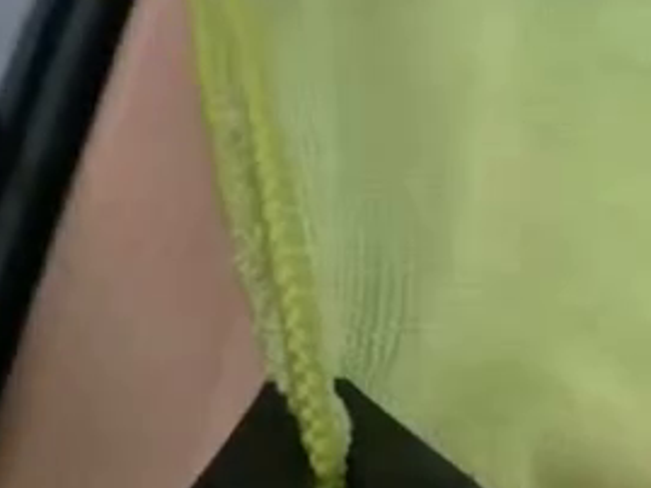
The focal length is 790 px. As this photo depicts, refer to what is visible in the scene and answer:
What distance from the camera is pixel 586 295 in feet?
0.541

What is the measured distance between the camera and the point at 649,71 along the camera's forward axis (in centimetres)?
18.3

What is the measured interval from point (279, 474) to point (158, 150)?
0.439 feet

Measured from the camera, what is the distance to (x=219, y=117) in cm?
19.1

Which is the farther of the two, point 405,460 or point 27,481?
point 27,481

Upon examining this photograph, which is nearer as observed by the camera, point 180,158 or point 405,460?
point 405,460

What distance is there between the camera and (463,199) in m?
0.170

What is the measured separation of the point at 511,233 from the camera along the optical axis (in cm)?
16.9

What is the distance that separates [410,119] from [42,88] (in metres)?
0.097

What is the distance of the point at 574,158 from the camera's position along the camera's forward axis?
0.176m

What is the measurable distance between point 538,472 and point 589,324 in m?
0.031

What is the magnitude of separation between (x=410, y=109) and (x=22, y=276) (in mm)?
99

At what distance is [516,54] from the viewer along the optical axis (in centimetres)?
18.4

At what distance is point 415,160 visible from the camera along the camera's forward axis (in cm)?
17.3

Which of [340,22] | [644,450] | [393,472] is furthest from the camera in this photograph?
[340,22]

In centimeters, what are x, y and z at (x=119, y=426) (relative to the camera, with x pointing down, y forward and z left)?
(4.1, 17.0, 4.6)

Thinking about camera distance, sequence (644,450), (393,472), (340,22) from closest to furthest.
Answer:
(393,472) → (644,450) → (340,22)

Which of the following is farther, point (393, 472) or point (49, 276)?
point (49, 276)

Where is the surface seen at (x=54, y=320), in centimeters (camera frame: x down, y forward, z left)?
(1.8, 18.1, 6.4)

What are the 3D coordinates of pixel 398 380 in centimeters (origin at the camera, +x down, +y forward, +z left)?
(2.7, 15.5, -1.4)

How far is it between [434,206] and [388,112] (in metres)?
0.024

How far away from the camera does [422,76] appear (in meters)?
0.179

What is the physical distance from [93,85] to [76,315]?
6.4 cm
